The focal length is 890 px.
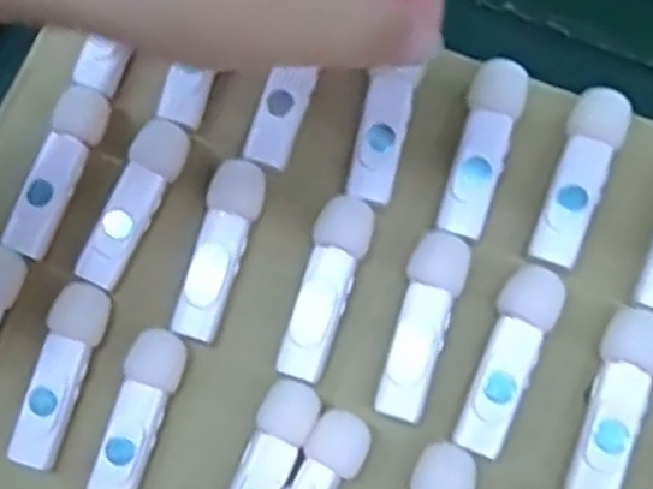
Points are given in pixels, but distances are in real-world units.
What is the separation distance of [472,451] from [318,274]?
3.02 inches

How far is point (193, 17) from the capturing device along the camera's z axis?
19.5 cm

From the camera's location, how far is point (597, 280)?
31.7cm

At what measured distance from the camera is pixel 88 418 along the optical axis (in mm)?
312

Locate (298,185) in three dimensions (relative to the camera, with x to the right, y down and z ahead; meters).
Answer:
(-0.010, -0.022, 0.327)

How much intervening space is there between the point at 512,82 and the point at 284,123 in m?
0.082

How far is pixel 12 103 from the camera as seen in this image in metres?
0.338

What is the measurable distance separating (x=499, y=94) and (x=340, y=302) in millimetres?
93

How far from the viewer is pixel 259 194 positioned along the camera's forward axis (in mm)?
318

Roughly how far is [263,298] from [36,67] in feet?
0.419

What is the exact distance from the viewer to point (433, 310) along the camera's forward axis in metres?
0.304

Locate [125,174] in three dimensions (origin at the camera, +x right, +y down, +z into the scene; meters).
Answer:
(-0.072, -0.025, 0.316)

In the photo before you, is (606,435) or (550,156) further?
(550,156)

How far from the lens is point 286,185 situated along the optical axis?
12.85 inches

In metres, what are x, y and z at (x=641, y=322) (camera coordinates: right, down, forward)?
(0.103, 0.026, 0.304)

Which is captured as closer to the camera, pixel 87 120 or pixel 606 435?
pixel 606 435

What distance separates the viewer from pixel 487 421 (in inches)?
11.78

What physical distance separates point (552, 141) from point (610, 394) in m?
0.091

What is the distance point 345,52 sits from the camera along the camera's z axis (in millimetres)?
216

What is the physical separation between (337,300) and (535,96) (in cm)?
10.4
